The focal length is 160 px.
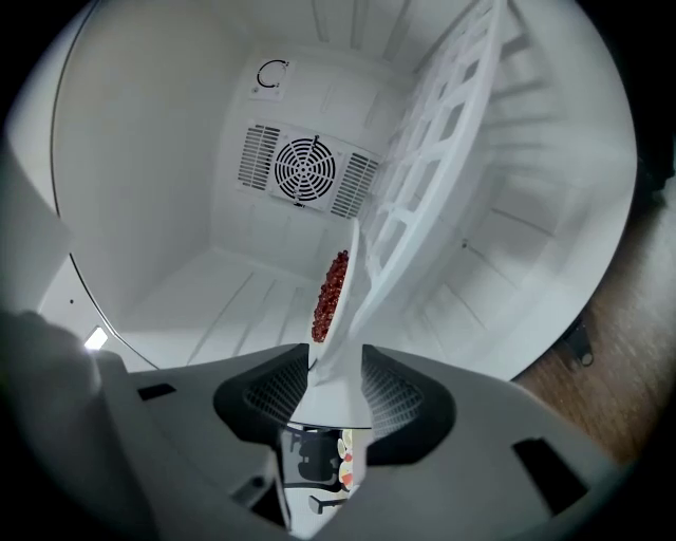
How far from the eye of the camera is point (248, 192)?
204 millimetres

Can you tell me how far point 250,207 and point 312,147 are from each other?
0.124 m

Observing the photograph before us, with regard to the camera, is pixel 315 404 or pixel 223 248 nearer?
pixel 315 404

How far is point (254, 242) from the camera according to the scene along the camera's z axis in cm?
24.4

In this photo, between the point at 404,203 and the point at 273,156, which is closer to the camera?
the point at 404,203

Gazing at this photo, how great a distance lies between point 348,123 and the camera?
0.158 meters

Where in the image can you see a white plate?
(336, 318)

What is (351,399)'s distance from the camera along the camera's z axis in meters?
0.155

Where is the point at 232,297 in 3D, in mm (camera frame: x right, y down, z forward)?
(-145, 38, 198)

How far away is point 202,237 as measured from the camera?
0.228 metres

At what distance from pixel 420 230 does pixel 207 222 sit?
30.7 centimetres

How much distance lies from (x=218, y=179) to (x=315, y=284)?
0.235 m

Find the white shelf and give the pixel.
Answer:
(434, 181)

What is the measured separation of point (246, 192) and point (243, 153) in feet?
0.186

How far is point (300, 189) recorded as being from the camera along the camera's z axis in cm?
20.4

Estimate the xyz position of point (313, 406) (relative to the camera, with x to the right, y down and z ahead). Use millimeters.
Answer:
(-25, 142, 136)

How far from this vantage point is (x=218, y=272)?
0.217 metres

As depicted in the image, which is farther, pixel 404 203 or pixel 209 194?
pixel 209 194

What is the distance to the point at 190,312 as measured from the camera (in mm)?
150
